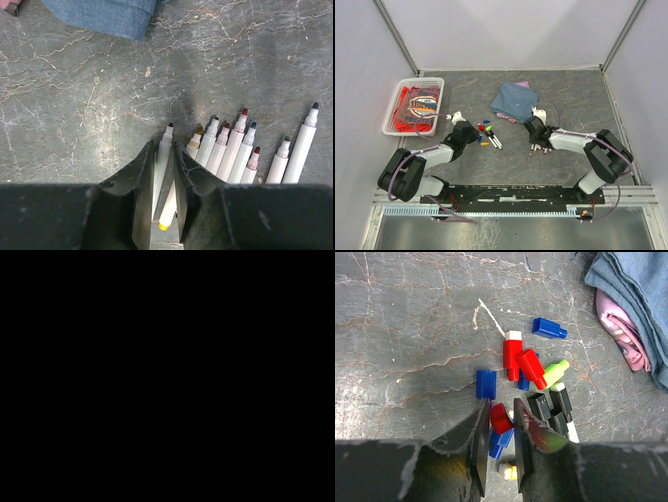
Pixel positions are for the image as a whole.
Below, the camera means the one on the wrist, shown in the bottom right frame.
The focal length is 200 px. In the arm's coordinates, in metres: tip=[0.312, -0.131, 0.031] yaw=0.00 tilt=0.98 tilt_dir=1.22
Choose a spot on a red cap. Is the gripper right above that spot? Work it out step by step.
Red cap: pixel (500, 417)
Spot straight below the gripper: (501, 402)
Offset right in the image: about -0.005 m
Offset up in the image: about -0.009 m
Image right, in the arm's axes = (cos(yaw), sin(yaw)) = (cos(0.00), sin(0.00)) = (1.000, 0.000)
Image up, in the arm's axes = (-sin(yaw), cos(yaw)) = (0.000, 1.000)
Move = offset right * image right + offset up * image up = -0.005 * (1.000, 0.000) + (-0.009) * (0.000, 1.000) = (-0.005, -0.009) m
Goal = tip + move = (0.312, -0.131) + (-0.005, -0.009) = (0.307, -0.140) m
Distance to move = sqrt((-0.005)^2 + (-0.009)^2) = 0.010 m
Lined up (within 0.02 m)? 0.010 < 0.02, so yes
